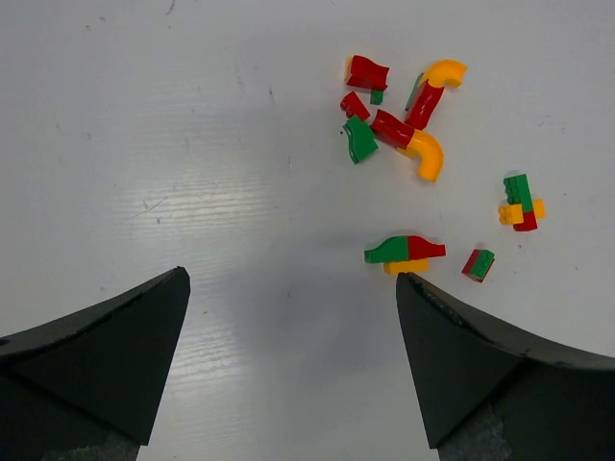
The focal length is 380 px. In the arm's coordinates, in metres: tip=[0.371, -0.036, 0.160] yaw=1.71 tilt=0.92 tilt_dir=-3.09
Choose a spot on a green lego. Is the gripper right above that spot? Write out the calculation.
Green lego: at (361, 138)
Going straight down, the gripper lands at: (276, 261)
Error right in the image ≈ 0.063 m
Error up in the image ≈ 0.097 m
Image right, in the arm's axes = (cos(yaw), sin(yaw)) = (cos(1.71), sin(1.71)) = (-0.139, 0.990)
Image up, in the arm's axes = (-sin(yaw), cos(yaw)) = (-0.990, -0.139)
Move = error right × image right + error up × image up = 0.063 × (-0.139, 0.990) + 0.097 × (-0.990, -0.139) = (-0.105, 0.049) m
Goal = tip + move = (0.371, -0.036) + (-0.105, 0.049) = (0.266, 0.013) m
Distance to move = √((-0.105)² + 0.049²) = 0.116 m
Lined up (within 0.02 m)? 0.116 ≥ 0.02, so no
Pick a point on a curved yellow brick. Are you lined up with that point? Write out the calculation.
Curved yellow brick: at (424, 144)
Going straight down, the gripper lands at: (276, 261)
Error right in the image ≈ 0.111 m
Error up in the image ≈ 0.093 m
Image right, in the arm's axes = (cos(yaw), sin(yaw)) = (cos(1.71), sin(1.71)) = (-0.139, 0.990)
Image up, in the arm's axes = (-sin(yaw), cos(yaw)) = (-0.990, -0.139)
Move = error right × image right + error up × image up = 0.111 × (-0.139, 0.990) + 0.093 × (-0.990, -0.139) = (-0.107, 0.097) m
Goal = tip + move = (0.371, -0.036) + (-0.107, 0.097) = (0.264, 0.061) m
Distance to move = √((-0.107)² + 0.097²) = 0.144 m
Lined up (within 0.02 m)? 0.144 ≥ 0.02, so no
